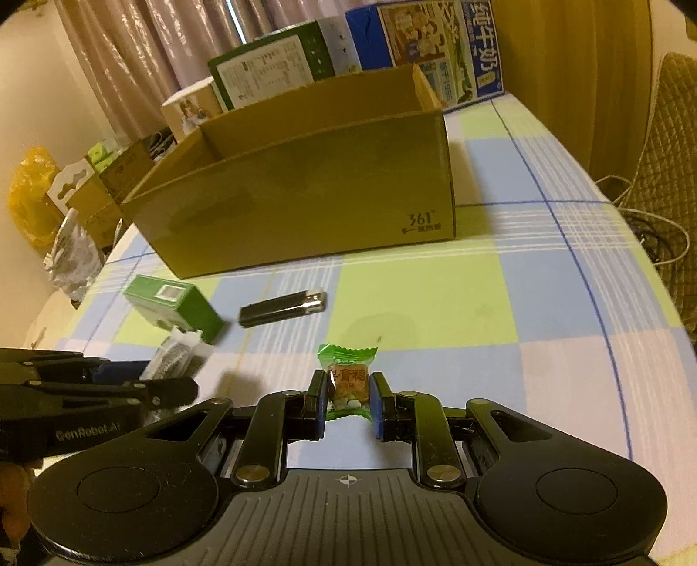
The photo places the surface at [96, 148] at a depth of 106.3 cm.
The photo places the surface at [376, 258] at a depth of 30.8 cm.
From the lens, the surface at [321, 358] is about 15.2 cm away.
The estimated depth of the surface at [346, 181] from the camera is 25.5 cm.
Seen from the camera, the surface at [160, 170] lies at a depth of 34.1 cm.
